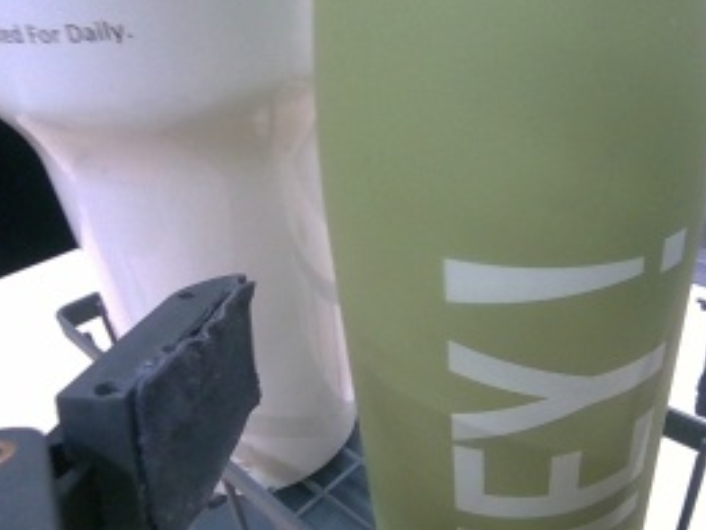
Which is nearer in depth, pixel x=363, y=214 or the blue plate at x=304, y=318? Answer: not in view
